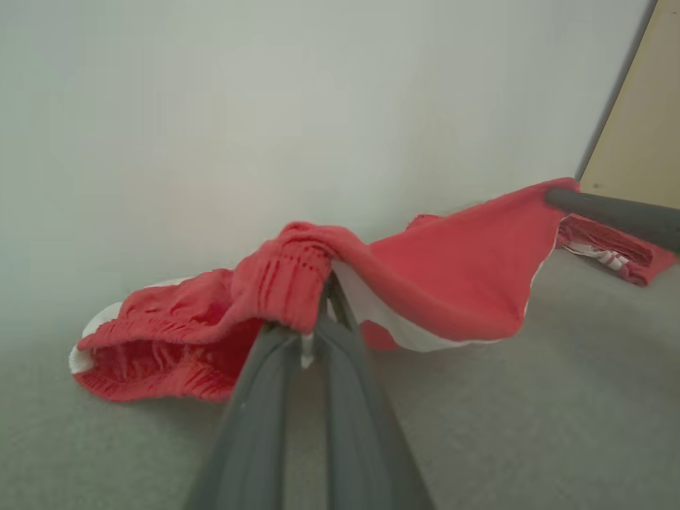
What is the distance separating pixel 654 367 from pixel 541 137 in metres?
0.726

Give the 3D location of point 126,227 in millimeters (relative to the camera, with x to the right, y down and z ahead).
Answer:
(-229, -30, 348)

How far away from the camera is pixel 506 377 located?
0.248 metres

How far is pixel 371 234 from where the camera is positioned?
62.3cm

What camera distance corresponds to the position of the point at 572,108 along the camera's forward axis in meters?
0.908

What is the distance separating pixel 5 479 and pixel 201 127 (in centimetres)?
33.5

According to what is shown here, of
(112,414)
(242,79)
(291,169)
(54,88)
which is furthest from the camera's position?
(291,169)

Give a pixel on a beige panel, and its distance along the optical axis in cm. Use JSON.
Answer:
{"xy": [677, 106], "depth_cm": 85.4}

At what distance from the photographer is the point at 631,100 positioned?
92.1cm

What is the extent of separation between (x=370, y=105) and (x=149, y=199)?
328mm

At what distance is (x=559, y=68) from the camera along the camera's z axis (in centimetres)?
79.3

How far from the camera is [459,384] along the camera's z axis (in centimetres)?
23.4

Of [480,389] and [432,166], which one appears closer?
[480,389]

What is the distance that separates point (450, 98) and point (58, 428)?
67.0 cm

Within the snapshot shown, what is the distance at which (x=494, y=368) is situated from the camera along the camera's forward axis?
0.831 ft

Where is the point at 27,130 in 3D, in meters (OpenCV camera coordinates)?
(-0.266, -0.108, 0.263)

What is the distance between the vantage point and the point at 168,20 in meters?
0.304

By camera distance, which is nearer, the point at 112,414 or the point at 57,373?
the point at 112,414
